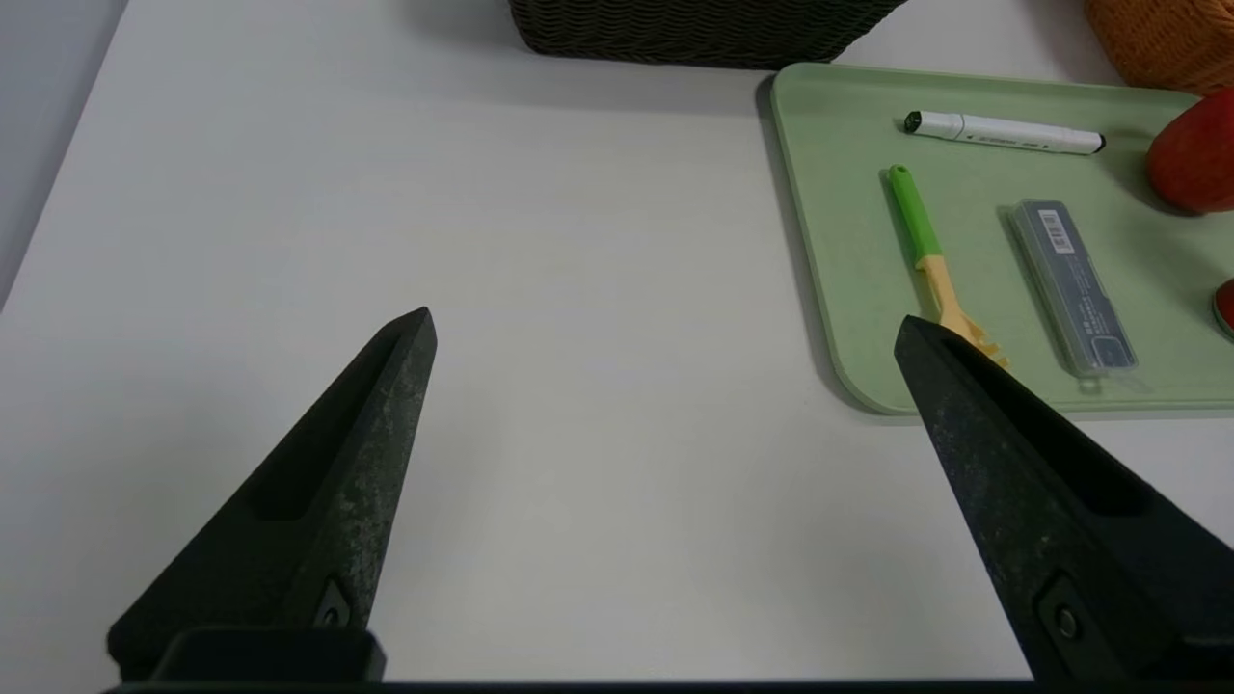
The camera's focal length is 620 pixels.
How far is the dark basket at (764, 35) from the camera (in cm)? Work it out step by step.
True size ≈ 22.9 cm
Opposite edges: (522, 34), (862, 34)
Size in the image = 862 - 522 = 340 px
Depth = focal length · true size / size in the image = 620 · 22.9 / 340 = 41.8 cm
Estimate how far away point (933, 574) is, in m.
0.307
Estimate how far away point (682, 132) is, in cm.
41.6
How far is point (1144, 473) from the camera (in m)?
0.349
